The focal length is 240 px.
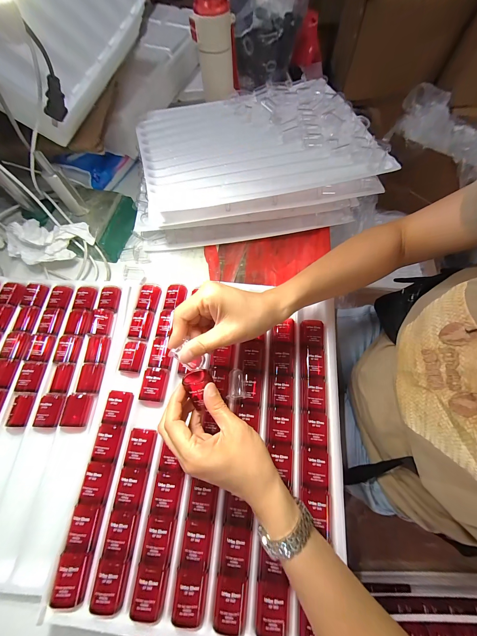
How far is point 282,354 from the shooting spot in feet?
1.053

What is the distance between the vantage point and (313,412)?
29.3cm

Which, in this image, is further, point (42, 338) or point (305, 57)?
point (305, 57)

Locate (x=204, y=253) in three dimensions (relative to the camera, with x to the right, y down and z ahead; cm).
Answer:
(-6.4, -12.1, 44.6)

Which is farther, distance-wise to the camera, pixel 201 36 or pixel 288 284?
pixel 201 36

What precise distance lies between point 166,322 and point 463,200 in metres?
0.363

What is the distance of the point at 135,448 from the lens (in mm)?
280

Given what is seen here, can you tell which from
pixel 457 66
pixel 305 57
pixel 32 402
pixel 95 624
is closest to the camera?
pixel 95 624

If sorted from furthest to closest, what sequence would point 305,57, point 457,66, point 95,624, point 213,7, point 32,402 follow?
point 457,66
point 305,57
point 213,7
point 32,402
point 95,624

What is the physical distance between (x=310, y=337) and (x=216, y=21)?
550 millimetres

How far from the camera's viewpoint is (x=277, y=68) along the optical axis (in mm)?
580

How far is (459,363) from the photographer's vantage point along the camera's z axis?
0.737 feet

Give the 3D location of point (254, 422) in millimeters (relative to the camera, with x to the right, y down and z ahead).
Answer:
(19, 126, 288)

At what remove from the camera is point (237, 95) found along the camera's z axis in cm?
47.7

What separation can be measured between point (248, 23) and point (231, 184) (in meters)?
0.465

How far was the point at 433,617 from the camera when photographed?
0.404 meters

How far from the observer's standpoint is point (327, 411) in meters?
0.300

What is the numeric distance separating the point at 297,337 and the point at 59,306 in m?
0.379

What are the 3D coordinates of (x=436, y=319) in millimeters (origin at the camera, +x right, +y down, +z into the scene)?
(206, 1, 249)

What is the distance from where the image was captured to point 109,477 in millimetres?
275

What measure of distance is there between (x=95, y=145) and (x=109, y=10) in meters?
0.210

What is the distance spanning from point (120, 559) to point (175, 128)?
63.7 cm

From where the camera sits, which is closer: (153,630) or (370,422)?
(153,630)
